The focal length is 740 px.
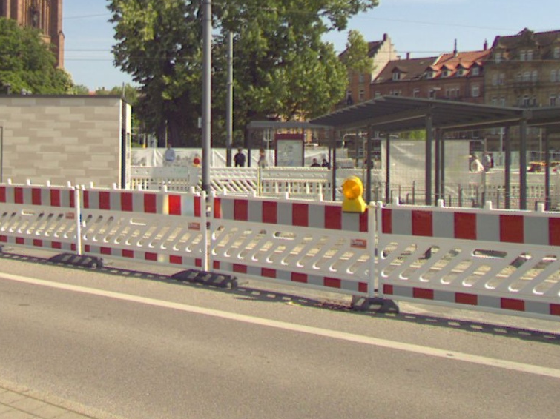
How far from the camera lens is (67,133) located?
55.7 ft

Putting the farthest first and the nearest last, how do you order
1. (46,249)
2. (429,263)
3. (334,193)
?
(334,193), (429,263), (46,249)

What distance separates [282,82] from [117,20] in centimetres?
1662

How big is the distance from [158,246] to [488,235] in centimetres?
627

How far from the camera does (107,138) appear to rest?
56.0 feet

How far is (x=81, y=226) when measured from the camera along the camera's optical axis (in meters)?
17.1

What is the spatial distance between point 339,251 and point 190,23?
151ft

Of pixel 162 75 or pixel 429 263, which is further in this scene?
pixel 162 75

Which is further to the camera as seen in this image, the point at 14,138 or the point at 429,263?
the point at 14,138

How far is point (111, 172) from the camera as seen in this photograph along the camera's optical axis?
1715 cm

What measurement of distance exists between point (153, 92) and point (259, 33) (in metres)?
9.73

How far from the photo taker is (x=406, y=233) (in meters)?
7.89

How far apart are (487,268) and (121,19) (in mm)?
47202

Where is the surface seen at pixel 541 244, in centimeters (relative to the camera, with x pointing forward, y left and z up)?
(742, -229, -28)

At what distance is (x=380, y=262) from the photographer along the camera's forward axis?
1142 centimetres

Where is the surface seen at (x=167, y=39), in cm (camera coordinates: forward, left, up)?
(5515, 839, 1251)

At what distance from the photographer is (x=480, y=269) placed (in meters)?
10.9

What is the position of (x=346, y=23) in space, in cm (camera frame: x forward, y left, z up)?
(5798, -499, 1390)

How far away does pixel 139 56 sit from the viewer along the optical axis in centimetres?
5545

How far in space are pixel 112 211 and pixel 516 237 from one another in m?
4.98

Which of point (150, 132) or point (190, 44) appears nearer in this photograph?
point (190, 44)

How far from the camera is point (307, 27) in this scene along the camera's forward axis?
57.1 metres

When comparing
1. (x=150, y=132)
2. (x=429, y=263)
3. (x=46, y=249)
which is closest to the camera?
(x=46, y=249)
